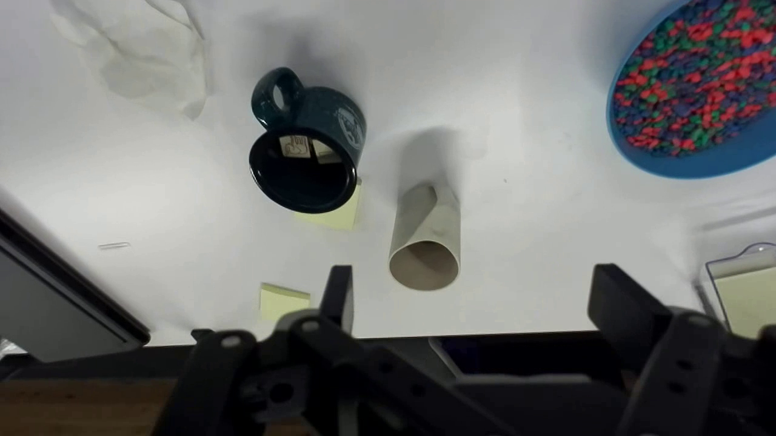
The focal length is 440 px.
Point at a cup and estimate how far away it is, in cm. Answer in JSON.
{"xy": [424, 259], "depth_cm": 52.9}
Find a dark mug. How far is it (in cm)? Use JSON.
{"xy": [305, 153], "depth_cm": 46.3}
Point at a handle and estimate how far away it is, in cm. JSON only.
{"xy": [279, 89], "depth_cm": 41.0}
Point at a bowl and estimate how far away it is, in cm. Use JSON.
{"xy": [747, 149], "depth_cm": 39.7}
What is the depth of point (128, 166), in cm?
56.1
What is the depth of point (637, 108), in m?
0.391
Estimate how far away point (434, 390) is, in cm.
8.5
